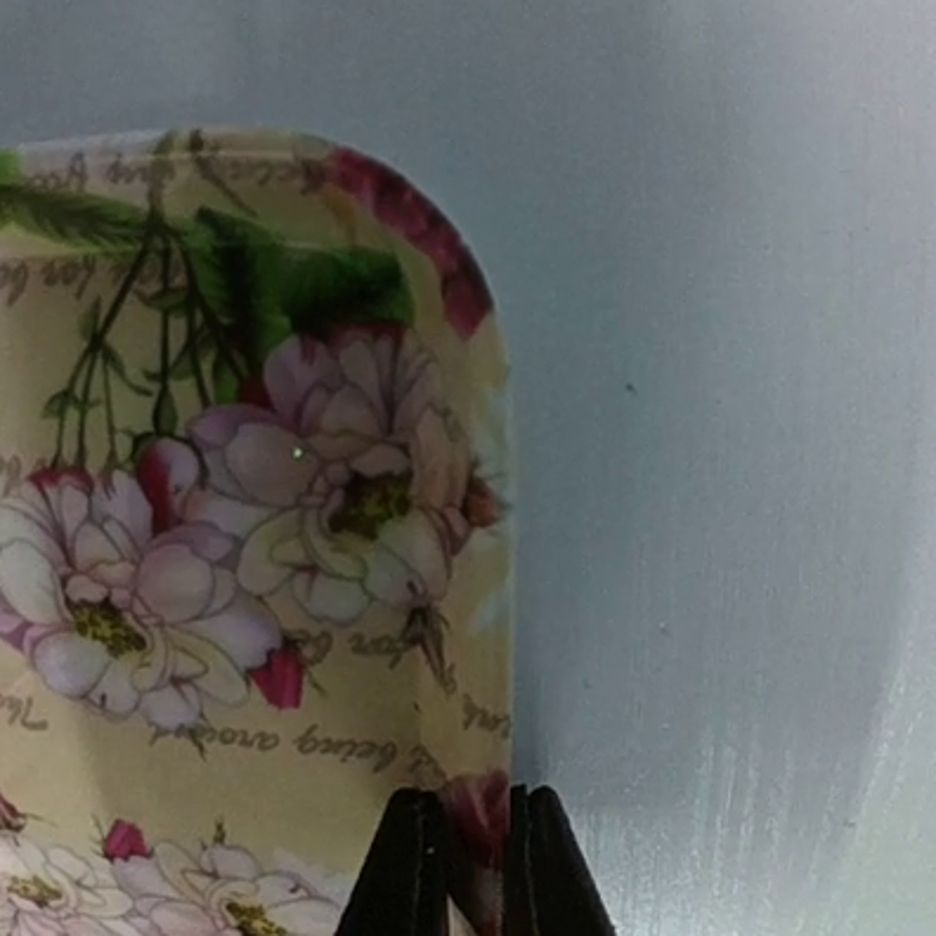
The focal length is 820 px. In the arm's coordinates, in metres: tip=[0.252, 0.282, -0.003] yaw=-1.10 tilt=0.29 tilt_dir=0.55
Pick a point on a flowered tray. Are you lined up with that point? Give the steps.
Flowered tray: pixel (131, 443)
Where the gripper would land: (507, 816)
Offset right in the image ≈ -0.042 m
Offset up in the image ≈ 0.048 m
Image right, in the arm's axes = (cos(yaw), sin(yaw)) = (cos(-1.10), sin(-1.10)) = (0.454, -0.891)
Image up, in the arm's axes = (-sin(yaw), cos(yaw)) = (0.891, 0.454)
Move = offset right × image right + offset up × image up = -0.042 × (0.454, -0.891) + 0.048 × (0.891, 0.454) = (0.024, 0.059) m
Goal = tip + move = (0.252, 0.282) + (0.024, 0.059) = (0.276, 0.341) m
Distance to move = √(0.024² + 0.059²) = 0.064 m
Lined up (within 0.02 m)? 0.064 ≥ 0.02, so no
